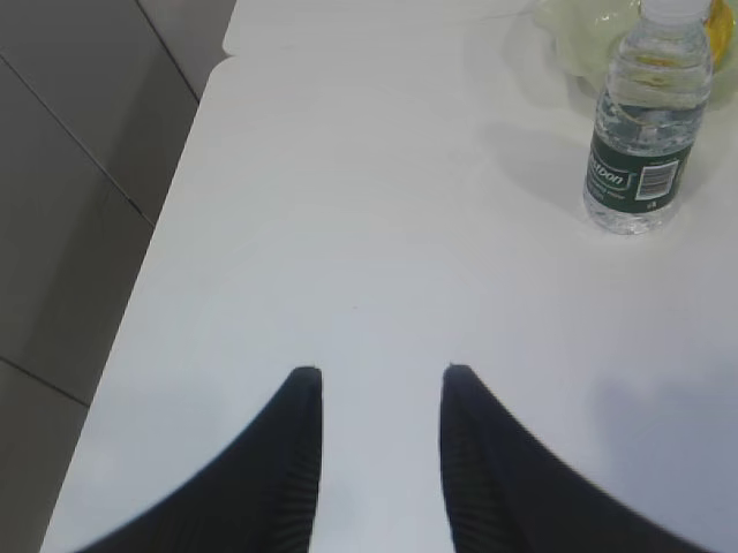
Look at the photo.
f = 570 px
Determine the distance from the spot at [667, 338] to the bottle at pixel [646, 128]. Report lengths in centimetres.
13.1 centimetres.

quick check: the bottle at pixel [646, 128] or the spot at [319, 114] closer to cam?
The bottle at pixel [646, 128].

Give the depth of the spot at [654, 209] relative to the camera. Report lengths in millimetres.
378 millimetres.

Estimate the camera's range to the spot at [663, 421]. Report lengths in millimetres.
331 millimetres.

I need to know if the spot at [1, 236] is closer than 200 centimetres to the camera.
Yes.

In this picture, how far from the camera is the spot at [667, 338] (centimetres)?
35.8 centimetres.

